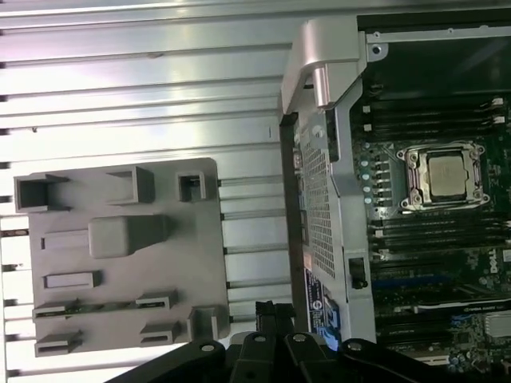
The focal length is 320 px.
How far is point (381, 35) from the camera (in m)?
0.207
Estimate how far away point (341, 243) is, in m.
0.202
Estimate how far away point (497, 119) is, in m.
0.342
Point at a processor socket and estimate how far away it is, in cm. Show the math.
Position in the image: (444, 171)
Endpoints: (408, 179), (480, 173)
Span in the image = √((480 - 408)² + (179 - 173)²) = 72 px
Physical span ≈ 8.2 cm
Distance = focal length × physical span / span in the image = 320 × 8.2 / 72 = 36.4 cm
